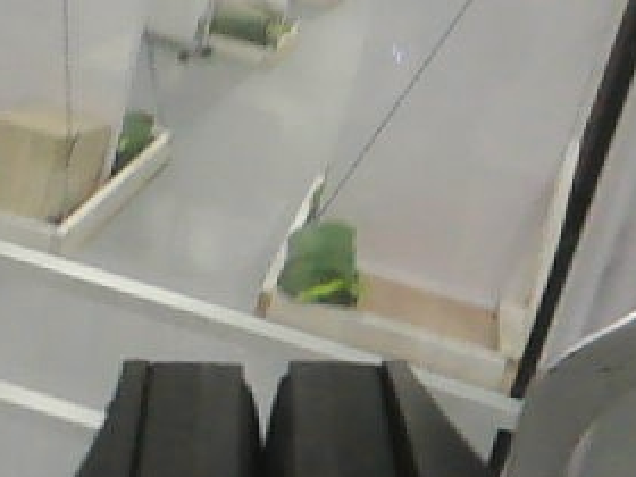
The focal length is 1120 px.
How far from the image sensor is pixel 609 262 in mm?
482

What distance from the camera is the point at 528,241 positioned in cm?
50.3

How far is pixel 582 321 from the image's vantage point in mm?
492

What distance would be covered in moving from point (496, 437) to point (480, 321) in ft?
0.166

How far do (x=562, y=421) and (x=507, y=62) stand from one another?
0.508 ft

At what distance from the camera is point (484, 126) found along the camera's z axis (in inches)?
19.42

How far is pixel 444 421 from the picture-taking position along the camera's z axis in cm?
11.1

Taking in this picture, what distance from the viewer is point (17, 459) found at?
510mm

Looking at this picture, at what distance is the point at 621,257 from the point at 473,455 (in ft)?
1.281

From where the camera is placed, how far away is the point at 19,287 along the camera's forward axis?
0.500 m

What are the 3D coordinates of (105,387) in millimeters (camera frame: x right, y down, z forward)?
(-96, 67, 509)

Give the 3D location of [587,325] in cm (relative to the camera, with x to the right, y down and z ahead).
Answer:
(11.4, 3.7, 49.1)

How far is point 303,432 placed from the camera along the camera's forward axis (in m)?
0.107

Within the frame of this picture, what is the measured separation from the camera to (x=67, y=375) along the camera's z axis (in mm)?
509

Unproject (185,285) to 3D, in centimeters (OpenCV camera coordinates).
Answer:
(-6.0, 2.1, 50.2)
